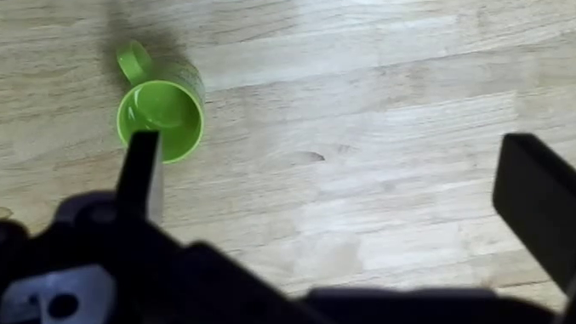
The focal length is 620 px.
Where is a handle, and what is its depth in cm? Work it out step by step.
Pixel: (134, 61)
Edge pixels: (126, 44), (144, 81)
Size in pixels = sqrt((144 - 126)^2 + (81 - 44)^2) = 41 px
True size: about 4.0 cm
Distance = focal length * true size / size in pixels = 620 * 4.0 / 41 = 60.5 cm
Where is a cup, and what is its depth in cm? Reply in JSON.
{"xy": [162, 105], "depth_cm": 68.6}
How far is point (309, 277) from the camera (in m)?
0.763
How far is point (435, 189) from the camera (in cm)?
72.6
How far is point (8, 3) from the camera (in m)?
0.668
